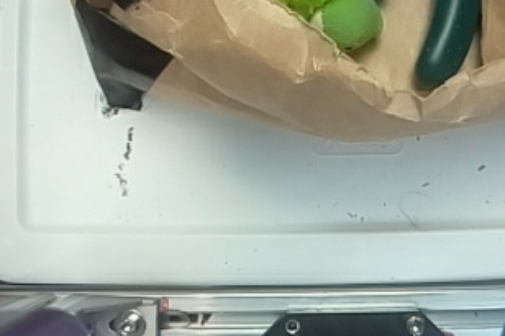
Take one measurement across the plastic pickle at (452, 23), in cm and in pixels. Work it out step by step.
True span: about 2.5 cm
Edge pixels: (431, 18), (479, 30)
Span in the image = sqrt((479 - 431)^2 + (30 - 18)^2) = 49 px
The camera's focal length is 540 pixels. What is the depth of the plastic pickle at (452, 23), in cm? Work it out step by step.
Distance from the camera = focal length * true span / span in the image = 540 * 2.5 / 49 = 27.6 cm
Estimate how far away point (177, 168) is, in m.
0.279
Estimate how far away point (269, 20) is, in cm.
15.6
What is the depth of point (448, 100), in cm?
15.2
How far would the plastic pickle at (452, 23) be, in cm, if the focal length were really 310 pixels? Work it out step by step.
Distance from the camera = focal length * true span / span in the image = 310 * 2.5 / 49 = 15.8 cm
